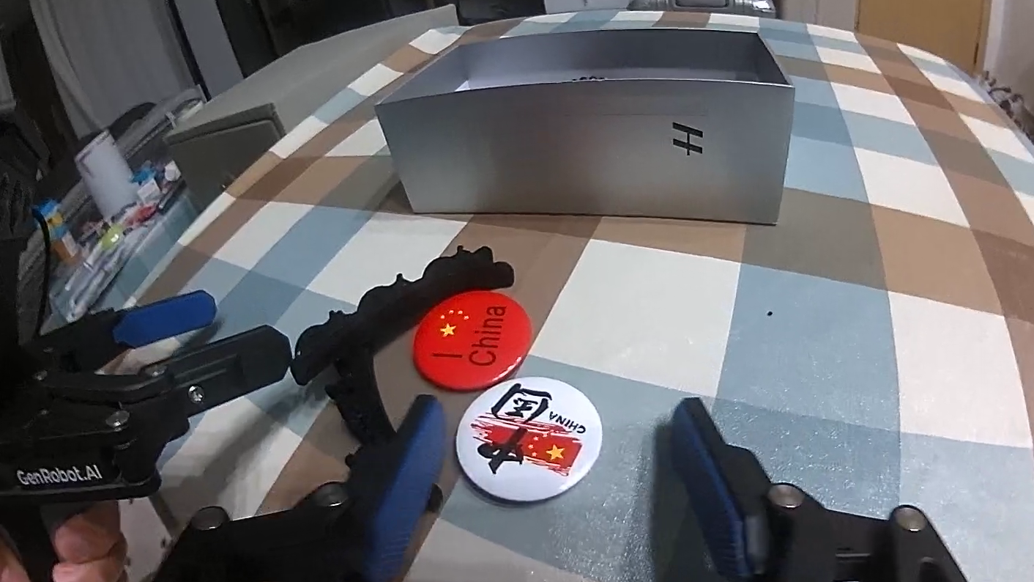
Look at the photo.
- Were the photo printed and hung upside down on a wall, which of the glossy round red badge located at (474, 347) or the glossy round white badge located at (529, 449) would be seen nearer the floor?
A: the glossy round red badge
B: the glossy round white badge
- A
- Compared with the glossy round white badge located at (529, 449), does the glossy round red badge located at (474, 347) have more room between it and the photo's bottom edge?
A: no
B: yes
- B
